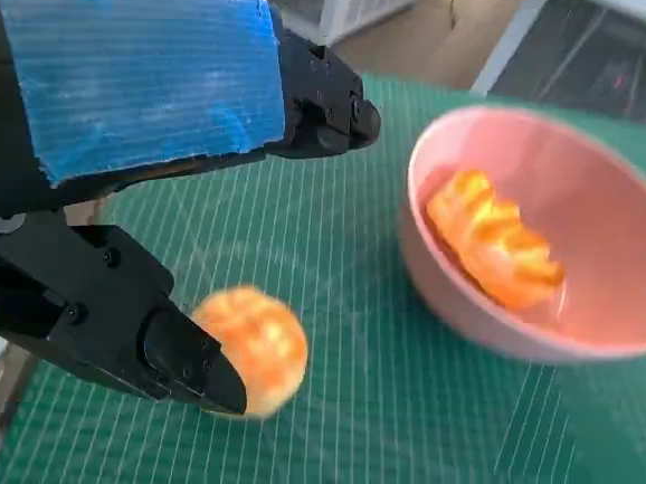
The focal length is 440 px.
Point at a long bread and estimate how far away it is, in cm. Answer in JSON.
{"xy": [493, 240], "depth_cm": 30.0}
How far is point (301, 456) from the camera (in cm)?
26.3
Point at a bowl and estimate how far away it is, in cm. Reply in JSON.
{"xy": [592, 233], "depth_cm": 33.3}
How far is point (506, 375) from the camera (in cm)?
31.1
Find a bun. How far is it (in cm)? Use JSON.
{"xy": [258, 348], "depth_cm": 24.8}
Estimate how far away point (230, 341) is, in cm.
24.9
